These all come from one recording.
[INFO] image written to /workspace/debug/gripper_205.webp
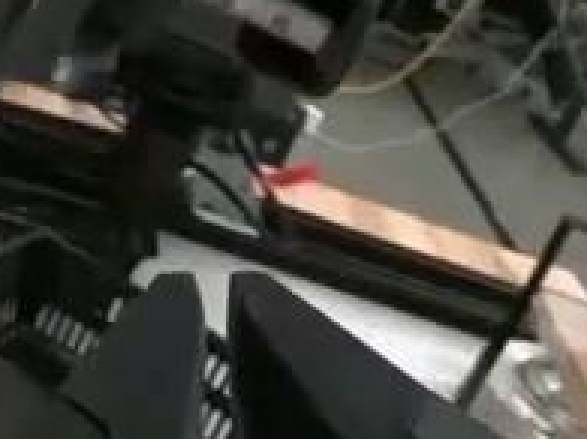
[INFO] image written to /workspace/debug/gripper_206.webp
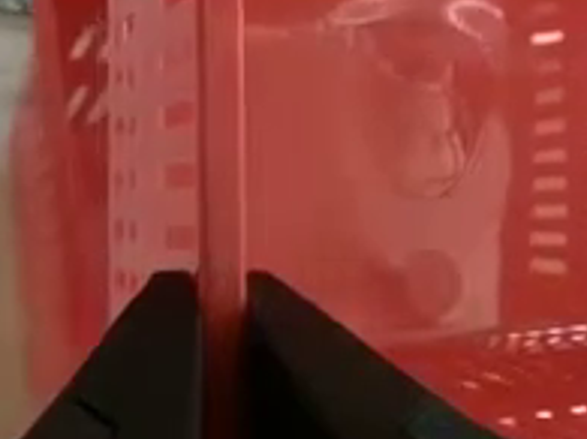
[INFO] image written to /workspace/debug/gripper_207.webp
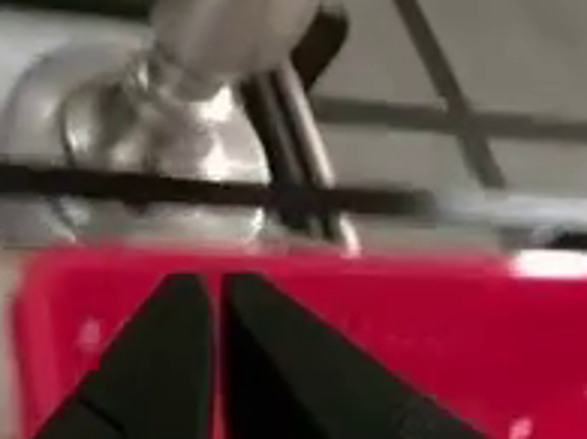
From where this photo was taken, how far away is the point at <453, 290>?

230 millimeters

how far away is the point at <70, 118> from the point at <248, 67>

88 millimeters

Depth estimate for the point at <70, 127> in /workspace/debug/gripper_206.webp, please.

193 millimeters

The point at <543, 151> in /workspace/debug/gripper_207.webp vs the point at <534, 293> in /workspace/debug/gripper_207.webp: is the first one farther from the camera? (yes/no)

yes

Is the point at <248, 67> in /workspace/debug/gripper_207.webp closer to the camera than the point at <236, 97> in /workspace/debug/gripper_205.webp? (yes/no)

yes

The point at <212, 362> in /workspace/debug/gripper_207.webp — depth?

84 millimeters

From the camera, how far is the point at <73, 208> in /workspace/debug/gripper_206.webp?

194 millimeters

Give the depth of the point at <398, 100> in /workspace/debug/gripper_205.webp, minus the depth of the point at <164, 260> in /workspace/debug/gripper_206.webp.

3907 millimeters

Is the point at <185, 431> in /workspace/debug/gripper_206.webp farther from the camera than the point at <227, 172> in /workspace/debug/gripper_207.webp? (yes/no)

no

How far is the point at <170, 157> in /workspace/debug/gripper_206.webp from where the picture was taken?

113 millimeters

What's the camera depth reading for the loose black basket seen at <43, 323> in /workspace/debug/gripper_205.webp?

487 millimeters

